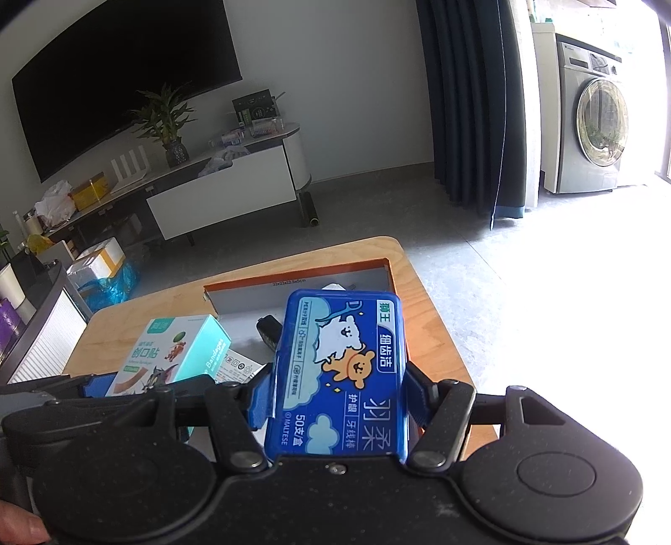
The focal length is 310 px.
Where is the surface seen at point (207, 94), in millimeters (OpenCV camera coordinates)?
(-614, -944, 1183)

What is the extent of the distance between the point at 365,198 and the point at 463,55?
0.832 meters

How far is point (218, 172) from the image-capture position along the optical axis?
104.5cm

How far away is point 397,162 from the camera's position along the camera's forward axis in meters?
1.550

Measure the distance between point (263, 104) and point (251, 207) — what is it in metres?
0.530

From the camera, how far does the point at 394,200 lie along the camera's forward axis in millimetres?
1420

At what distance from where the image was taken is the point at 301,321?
4.98 inches

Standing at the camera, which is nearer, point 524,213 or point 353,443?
point 353,443

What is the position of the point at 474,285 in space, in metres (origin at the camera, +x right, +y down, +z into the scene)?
(0.423, -0.026, 0.905)

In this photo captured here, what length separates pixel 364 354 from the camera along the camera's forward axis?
0.117m

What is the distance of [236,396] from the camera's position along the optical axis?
0.092m

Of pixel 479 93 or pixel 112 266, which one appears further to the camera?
pixel 112 266

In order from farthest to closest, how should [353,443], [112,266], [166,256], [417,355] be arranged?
[166,256] → [112,266] → [417,355] → [353,443]

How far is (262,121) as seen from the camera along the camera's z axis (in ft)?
3.998

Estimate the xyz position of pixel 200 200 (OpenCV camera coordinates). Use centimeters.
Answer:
(-52.6, -36.0, 109.7)

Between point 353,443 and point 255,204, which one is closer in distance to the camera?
point 353,443

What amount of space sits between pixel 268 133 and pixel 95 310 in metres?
1.068

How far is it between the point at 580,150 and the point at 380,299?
5.528 ft

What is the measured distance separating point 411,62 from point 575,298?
1.268 meters

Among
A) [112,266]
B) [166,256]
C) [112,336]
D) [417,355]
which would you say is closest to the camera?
[417,355]

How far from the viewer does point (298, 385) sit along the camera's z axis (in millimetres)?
110

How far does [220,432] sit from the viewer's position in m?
0.065

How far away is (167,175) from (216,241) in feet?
1.385
